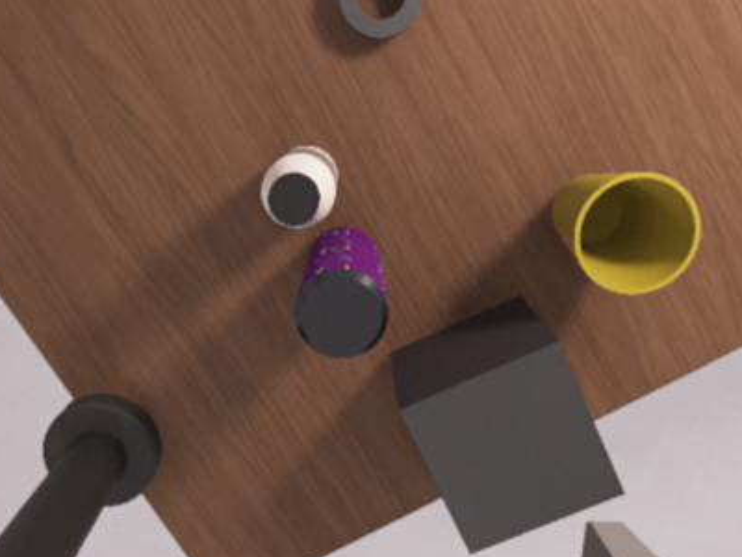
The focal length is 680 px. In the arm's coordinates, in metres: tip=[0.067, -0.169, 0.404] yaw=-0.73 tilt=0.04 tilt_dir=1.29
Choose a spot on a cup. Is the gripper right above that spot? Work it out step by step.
Cup: pixel (627, 229)
Going straight down, the gripper lands at: (333, 196)
Error right in the image ≈ 0.209 m
Error up in the image ≈ -0.013 m
Image right, in the arm's axes = (cos(yaw), sin(yaw)) = (cos(-0.73), sin(-0.73)) = (0.745, -0.667)
Image up, in the arm's axes = (-sin(yaw), cos(yaw)) = (0.667, 0.745)
Move = error right × image right + error up × image up = 0.209 × (0.745, -0.667) + (-0.013) × (0.667, 0.745) = (0.147, -0.149) m
Goal = tip + move = (0.067, -0.169) + (0.147, -0.149) = (0.214, -0.318) m
Distance to move = √(0.147² + (-0.149)²) = 0.209 m
Lined up (within 0.02 m)? 0.209 ≥ 0.02, so no
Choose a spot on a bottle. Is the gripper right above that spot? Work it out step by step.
Bottle: pixel (301, 188)
Going straight down, the gripper lands at: (333, 196)
Error right in the image ≈ -0.016 m
Error up in the image ≈ 0.021 m
Image right, in the arm's axes = (cos(yaw), sin(yaw)) = (cos(-0.73), sin(-0.73)) = (0.745, -0.667)
Image up, in the arm's axes = (-sin(yaw), cos(yaw)) = (0.667, 0.745)
Move = error right × image right + error up × image up = -0.016 × (0.745, -0.667) + 0.021 × (0.667, 0.745) = (0.002, 0.026) m
Goal = tip + move = (0.067, -0.169) + (0.002, 0.026) = (0.069, -0.143) m
Distance to move = √(0.002² + 0.026²) = 0.026 m
Lined up (within 0.02 m)? 0.026 ≥ 0.02, so no
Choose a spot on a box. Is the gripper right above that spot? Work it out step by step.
Box: pixel (501, 426)
Going straight down, the gripper lands at: (333, 196)
Error right in the image ≈ 0.112 m
Error up in the image ≈ -0.127 m
Image right, in the arm's axes = (cos(yaw), sin(yaw)) = (cos(-0.73), sin(-0.73)) = (0.745, -0.667)
Image up, in the arm's axes = (-sin(yaw), cos(yaw)) = (0.667, 0.745)
Move = error right × image right + error up × image up = 0.112 × (0.745, -0.667) + (-0.127) × (0.667, 0.745) = (-0.001, -0.169) m
Goal = tip + move = (0.067, -0.169) + (-0.001, -0.169) = (0.066, -0.338) m
Distance to move = √((-0.001)² + (-0.169)²) = 0.169 m
Lined up (within 0.02 m)? 0.169 ≥ 0.02, so no
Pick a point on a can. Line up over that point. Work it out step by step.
Can: pixel (342, 294)
Going straight down, the gripper lands at: (333, 196)
Error right in the image ≈ 0.010 m
Error up in the image ≈ -0.034 m
Image right, in the arm's axes = (cos(yaw), sin(yaw)) = (cos(-0.73), sin(-0.73)) = (0.745, -0.667)
Image up, in the arm's axes = (-sin(yaw), cos(yaw)) = (0.667, 0.745)
Move = error right × image right + error up × image up = 0.010 × (0.745, -0.667) + (-0.034) × (0.667, 0.745) = (-0.015, -0.032) m
Goal = tip + move = (0.067, -0.169) + (-0.015, -0.032) = (0.052, -0.201) m
Distance to move = √((-0.015)² + (-0.032)²) = 0.035 m
Lined up to begin with (within 0.02 m)? 0.035 ≥ 0.02, so no
